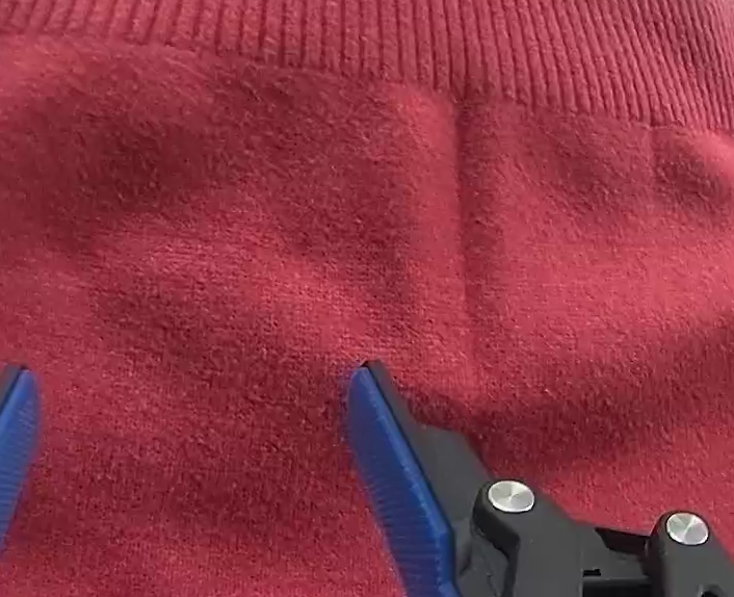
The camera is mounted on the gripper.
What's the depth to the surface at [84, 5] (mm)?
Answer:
171 mm.
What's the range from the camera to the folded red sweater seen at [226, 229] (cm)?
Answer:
17.5 cm.
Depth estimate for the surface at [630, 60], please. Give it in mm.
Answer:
233 mm.
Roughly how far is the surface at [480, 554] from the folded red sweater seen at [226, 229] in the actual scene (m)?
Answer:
0.122 m.
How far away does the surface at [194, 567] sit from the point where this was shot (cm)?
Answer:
15.8 cm.
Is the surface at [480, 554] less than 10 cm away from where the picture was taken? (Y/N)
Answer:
Y.
